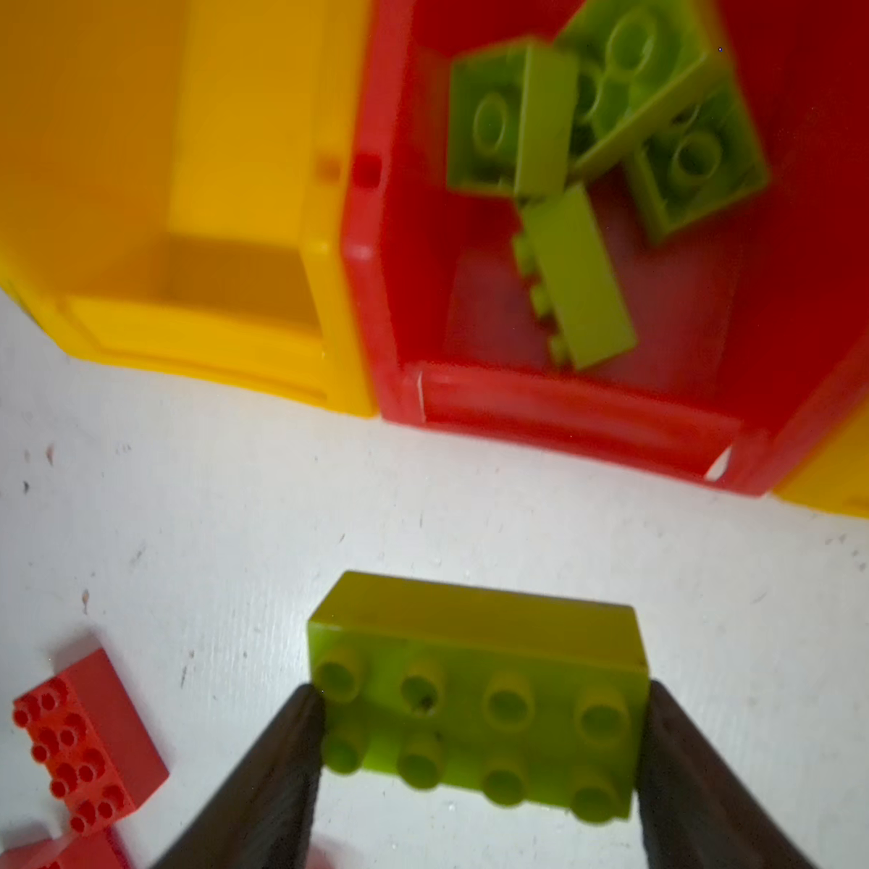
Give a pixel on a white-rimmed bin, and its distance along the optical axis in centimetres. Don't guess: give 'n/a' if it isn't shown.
n/a
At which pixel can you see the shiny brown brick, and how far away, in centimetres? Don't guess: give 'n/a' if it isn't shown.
n/a
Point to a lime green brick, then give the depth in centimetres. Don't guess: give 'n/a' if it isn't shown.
(477, 647), 7.7 centimetres
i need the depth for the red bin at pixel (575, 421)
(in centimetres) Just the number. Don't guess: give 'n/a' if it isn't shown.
14.4
